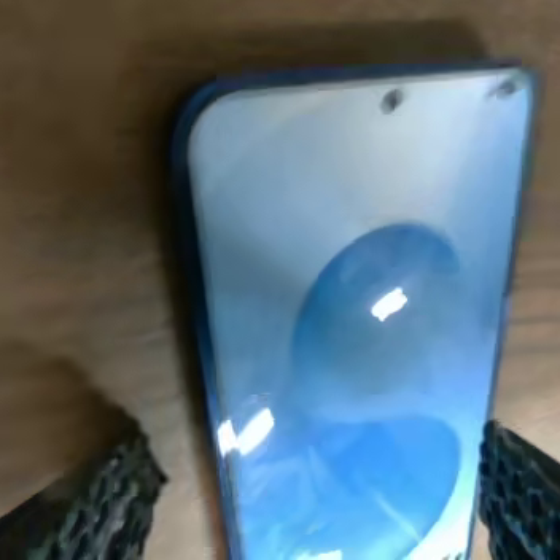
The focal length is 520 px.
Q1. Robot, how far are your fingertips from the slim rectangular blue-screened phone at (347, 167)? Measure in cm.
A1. 5.3 cm.

